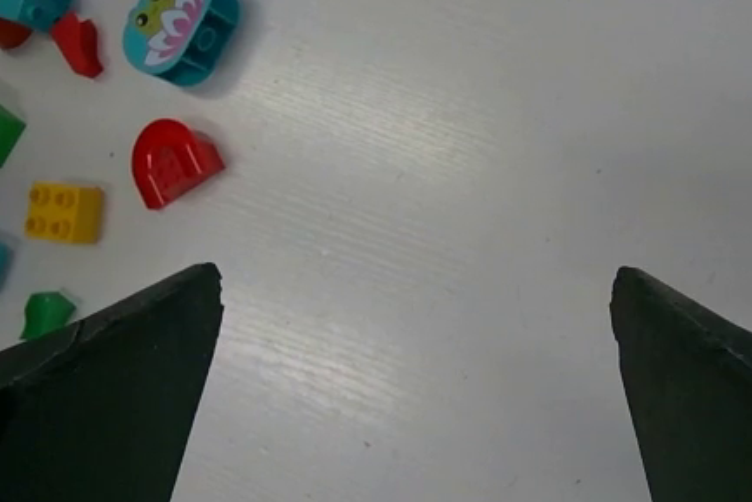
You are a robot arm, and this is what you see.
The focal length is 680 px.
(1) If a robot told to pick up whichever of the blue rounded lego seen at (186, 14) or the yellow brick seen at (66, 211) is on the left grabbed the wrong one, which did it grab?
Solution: the blue rounded lego
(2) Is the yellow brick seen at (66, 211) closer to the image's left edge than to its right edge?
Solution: yes
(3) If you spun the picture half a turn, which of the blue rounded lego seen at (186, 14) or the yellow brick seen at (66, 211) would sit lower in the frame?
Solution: the blue rounded lego
